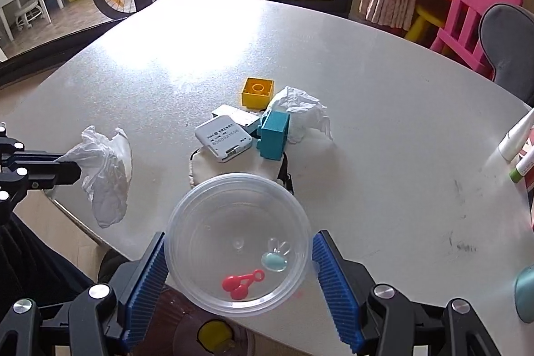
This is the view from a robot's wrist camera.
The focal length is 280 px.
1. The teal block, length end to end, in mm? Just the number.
43
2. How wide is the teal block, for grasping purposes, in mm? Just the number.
25
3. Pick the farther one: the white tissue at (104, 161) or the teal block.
teal block
